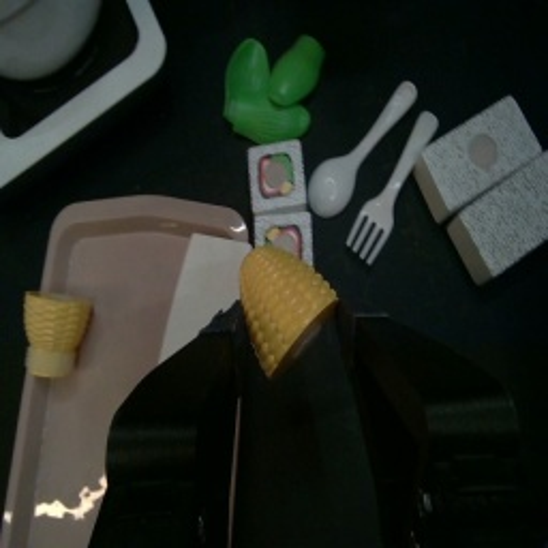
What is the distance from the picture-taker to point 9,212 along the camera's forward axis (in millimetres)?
261

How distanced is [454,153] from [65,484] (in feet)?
0.98

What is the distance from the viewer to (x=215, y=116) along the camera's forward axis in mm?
257

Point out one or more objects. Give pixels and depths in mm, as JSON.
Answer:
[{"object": "green toy", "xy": [275, 78], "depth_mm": 240}, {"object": "plate", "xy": [120, 386], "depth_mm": 225}, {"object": "small printed card", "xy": [279, 198], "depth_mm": 218}]

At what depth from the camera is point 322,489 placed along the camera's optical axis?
7.84 inches

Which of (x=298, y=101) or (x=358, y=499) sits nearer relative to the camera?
(x=358, y=499)

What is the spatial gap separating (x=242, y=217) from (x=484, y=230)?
0.15 meters

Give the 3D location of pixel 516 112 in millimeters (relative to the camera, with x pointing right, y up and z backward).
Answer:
(155, 77, -214)

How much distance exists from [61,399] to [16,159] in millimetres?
129

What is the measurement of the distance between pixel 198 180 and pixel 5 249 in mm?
155

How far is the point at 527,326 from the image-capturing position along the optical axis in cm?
20.5

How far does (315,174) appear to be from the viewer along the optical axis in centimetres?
23.0

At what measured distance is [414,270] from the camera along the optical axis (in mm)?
218

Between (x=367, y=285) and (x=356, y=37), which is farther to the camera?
(x=356, y=37)

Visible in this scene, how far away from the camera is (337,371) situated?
0.691ft

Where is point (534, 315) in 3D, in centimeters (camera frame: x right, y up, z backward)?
(16.0, -2.0, -20.6)

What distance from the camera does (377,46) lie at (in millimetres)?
256
